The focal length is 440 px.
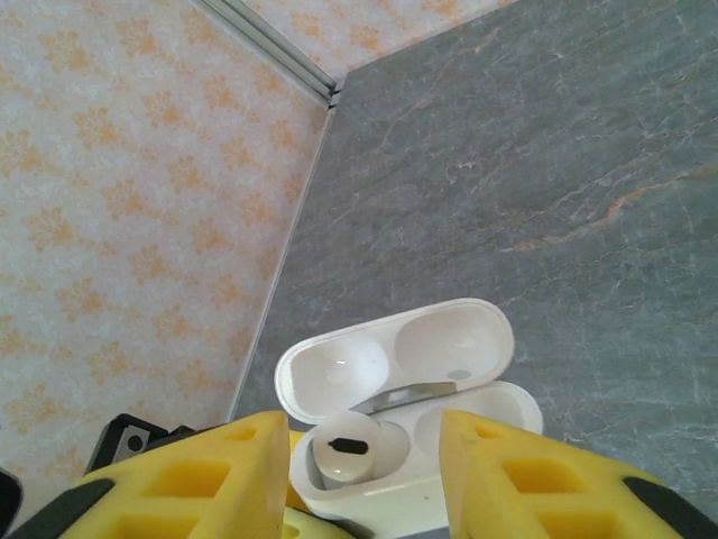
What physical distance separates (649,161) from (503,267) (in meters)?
0.142

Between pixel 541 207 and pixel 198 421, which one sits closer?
pixel 541 207

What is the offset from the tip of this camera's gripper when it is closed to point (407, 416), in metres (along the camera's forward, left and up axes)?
(0.014, -0.010, -0.002)

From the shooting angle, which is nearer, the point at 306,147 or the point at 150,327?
the point at 150,327

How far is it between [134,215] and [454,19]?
510 mm

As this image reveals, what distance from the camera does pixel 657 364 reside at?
0.965ft

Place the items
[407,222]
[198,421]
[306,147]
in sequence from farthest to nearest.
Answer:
[306,147] > [198,421] > [407,222]

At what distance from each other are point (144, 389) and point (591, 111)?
0.653 m

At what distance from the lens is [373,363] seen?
0.113 metres

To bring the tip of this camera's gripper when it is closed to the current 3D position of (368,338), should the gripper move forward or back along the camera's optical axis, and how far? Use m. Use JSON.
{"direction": "forward", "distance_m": 0.019}

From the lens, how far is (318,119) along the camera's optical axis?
0.811 metres

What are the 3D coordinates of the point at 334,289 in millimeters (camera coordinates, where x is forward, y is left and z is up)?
(560, 37, -30)

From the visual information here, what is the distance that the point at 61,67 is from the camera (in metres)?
0.543

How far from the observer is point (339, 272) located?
56.7 cm

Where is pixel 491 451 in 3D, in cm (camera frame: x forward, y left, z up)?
(7.1, -2.1, -3.0)

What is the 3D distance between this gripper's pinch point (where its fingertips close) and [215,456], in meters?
0.034

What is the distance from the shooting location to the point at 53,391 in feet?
1.810

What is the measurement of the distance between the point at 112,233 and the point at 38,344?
0.537 feet

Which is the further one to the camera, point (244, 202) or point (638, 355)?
point (244, 202)

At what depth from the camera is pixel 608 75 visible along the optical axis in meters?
0.396

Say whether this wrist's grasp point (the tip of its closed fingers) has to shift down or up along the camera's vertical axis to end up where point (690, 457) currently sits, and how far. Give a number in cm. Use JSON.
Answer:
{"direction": "down", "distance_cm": 8.2}

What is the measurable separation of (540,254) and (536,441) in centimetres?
33.3

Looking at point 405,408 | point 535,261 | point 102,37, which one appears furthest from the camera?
point 102,37

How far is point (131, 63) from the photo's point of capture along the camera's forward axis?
597 millimetres

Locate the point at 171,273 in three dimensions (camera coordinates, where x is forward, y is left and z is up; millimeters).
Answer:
(645, 284, -11)

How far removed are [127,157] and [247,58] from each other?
258 millimetres

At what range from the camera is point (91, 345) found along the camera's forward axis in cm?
57.9
